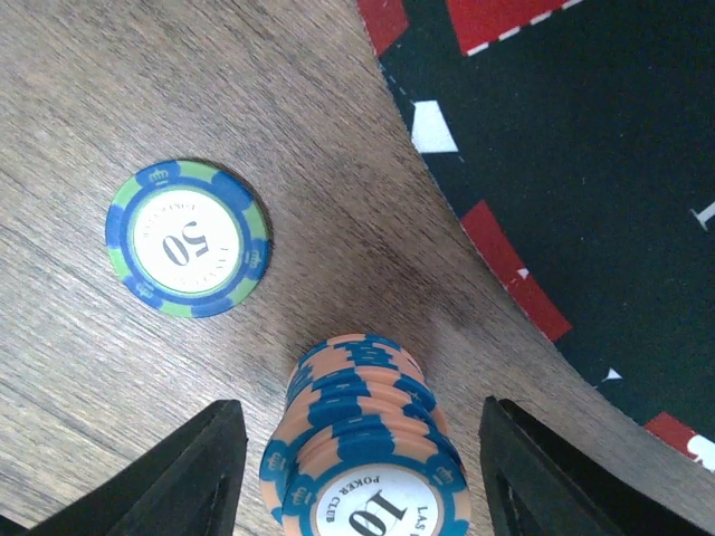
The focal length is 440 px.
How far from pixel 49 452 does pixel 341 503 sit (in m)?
0.097

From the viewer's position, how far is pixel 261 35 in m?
0.098

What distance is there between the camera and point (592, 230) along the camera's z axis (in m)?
0.110

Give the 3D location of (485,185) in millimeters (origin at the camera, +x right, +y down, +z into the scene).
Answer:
(32, -20, 106)

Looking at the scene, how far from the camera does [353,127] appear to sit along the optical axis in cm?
10.4

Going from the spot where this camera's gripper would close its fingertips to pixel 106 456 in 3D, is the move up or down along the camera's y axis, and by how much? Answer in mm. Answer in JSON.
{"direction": "down", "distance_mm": 21}

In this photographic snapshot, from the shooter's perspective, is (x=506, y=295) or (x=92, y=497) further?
(x=506, y=295)

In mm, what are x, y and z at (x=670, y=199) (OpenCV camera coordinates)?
(80, -17, 109)

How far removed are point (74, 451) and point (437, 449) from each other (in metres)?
0.108

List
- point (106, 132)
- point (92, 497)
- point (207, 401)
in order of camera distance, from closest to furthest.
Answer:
point (92, 497), point (106, 132), point (207, 401)

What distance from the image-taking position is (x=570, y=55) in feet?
0.324

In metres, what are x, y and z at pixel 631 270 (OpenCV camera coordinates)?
(0.073, 0.001, 0.114)

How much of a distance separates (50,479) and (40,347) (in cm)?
4.4

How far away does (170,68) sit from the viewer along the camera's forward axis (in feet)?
0.326

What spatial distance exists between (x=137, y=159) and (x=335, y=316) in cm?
6.3

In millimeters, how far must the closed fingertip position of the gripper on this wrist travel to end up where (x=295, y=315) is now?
36

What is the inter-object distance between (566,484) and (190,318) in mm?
95

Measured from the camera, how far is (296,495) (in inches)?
3.33

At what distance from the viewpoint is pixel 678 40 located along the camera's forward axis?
0.099m

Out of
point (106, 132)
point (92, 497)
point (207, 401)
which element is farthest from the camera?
point (207, 401)

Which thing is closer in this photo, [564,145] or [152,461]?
[152,461]

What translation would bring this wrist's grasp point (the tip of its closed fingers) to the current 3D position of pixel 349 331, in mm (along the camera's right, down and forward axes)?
(-3, -17, 24)

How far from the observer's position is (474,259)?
0.375ft

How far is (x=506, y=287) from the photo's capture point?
11.4 centimetres

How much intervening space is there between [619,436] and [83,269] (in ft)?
0.526

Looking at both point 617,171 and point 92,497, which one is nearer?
point 92,497

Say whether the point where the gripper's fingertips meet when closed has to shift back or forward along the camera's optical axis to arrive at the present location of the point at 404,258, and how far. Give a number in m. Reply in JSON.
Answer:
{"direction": "forward", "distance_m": 0.019}
